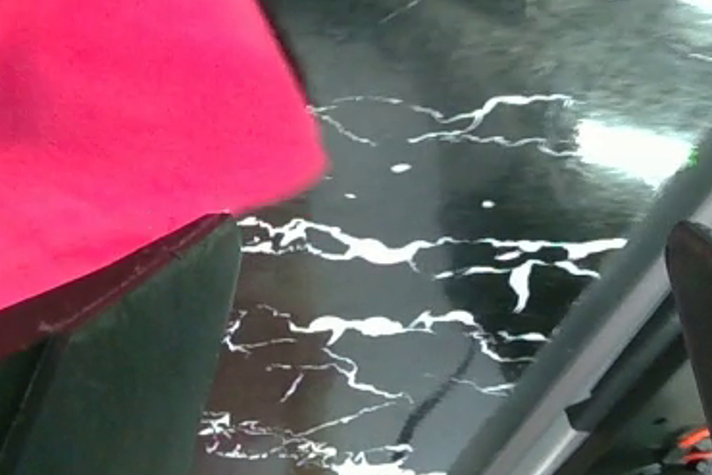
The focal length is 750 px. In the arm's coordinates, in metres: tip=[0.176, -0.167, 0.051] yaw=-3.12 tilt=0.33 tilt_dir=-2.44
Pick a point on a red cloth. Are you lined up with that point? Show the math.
Red cloth: pixel (68, 83)
Spot straight below the gripper: (409, 114)
Gap right in the picture: about -0.072 m
Gap up in the picture: about 0.022 m
Picture right, in the arm's axes = (cos(yaw), sin(yaw)) = (cos(-3.12), sin(-3.12)) = (-1.000, -0.022)
Picture up, in the arm's axes = (-sin(yaw), cos(yaw)) = (0.022, -1.000)
Move = gap right * picture right + gap up * picture up = -0.072 * (-1.000, -0.022) + 0.022 * (0.022, -1.000) = (0.072, -0.020) m
New position = tip + move = (0.176, -0.167) + (0.072, -0.020) = (0.248, -0.187) m
Distance to move = sqrt(0.072^2 + (-0.020)^2) = 0.075 m
Lined up (within 0.02 m)? 0.075 >= 0.02, so no
